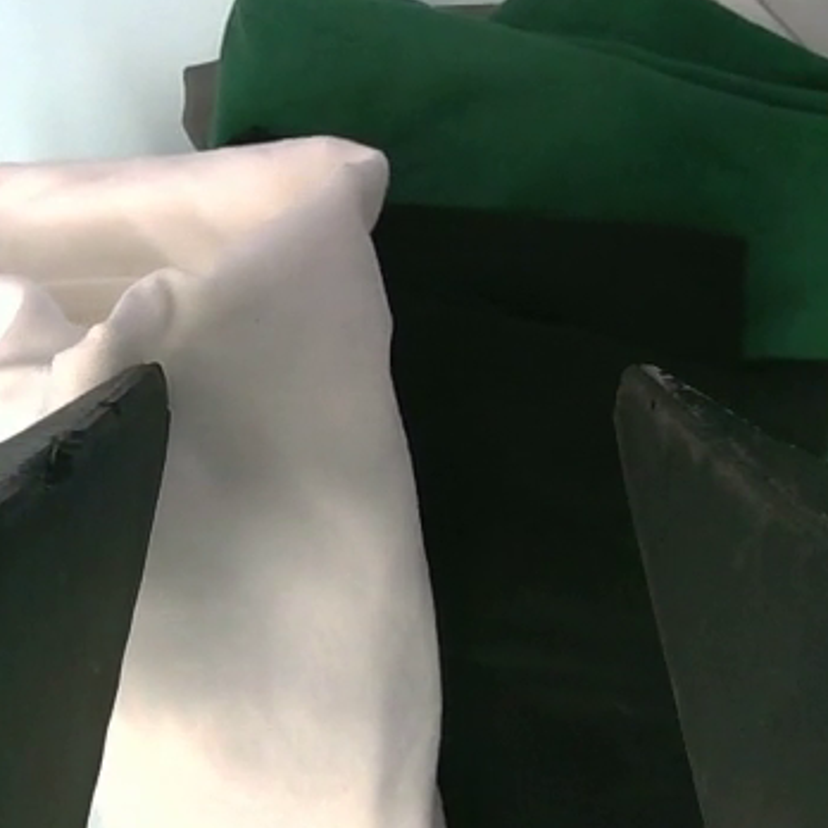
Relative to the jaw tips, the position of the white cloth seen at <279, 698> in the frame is lower.
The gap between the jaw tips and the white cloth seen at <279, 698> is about 61 millimeters.
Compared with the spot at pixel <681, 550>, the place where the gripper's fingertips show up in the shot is higher.
